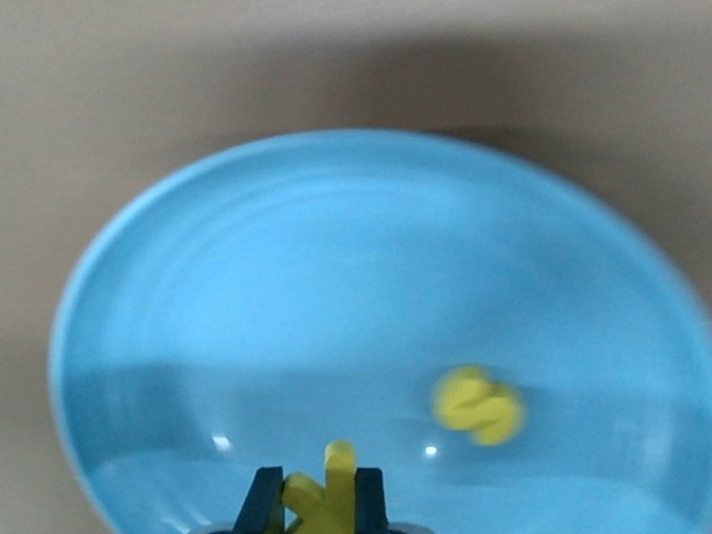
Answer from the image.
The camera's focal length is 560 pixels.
What depth would a depth sensor at the camera report for the blue plate at column 321, row 269? Roughly is fine. Write numbers in words.
Sixteen centimetres.
Which is closer to where the photo was taken from, the spot at column 356, row 178 or the spot at column 169, row 481?
The spot at column 356, row 178.
depth of the spot at column 83, row 20
Roughly is fine. Write numbers in words.
Fifteen centimetres.
I'd like the distance from the camera to the spot at column 490, row 433. Roughly is fine. Write numbers in words.
Seventeen centimetres.
